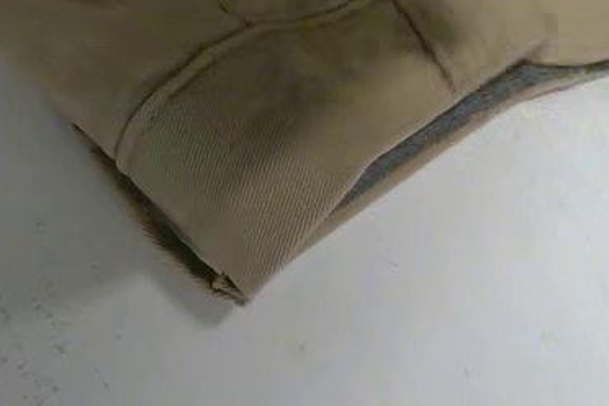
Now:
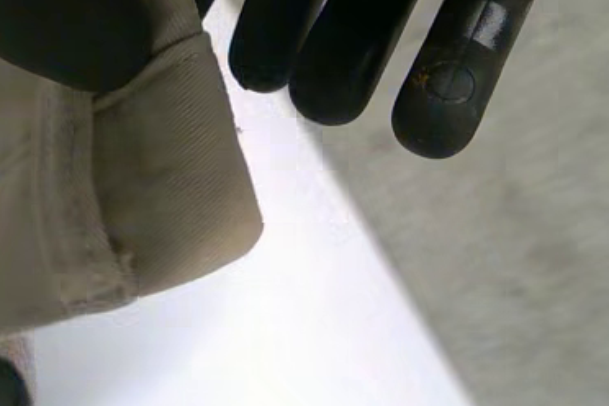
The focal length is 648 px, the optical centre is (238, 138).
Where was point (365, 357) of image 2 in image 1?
out of view
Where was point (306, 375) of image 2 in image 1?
out of view
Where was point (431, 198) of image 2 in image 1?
out of view
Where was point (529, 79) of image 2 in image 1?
out of view
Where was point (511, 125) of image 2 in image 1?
out of view
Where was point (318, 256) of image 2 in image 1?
out of view
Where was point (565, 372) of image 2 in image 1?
out of view
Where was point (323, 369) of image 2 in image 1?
out of view
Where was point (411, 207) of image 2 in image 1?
out of view
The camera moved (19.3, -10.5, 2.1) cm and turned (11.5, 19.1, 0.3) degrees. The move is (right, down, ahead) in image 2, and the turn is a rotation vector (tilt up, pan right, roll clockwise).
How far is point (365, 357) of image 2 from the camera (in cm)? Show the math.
Same point in image 1: out of view, so can't triangulate
Depth ~ 59.0 cm
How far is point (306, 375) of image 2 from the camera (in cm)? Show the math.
Same point in image 1: out of view, so can't triangulate
Depth ~ 51.2 cm
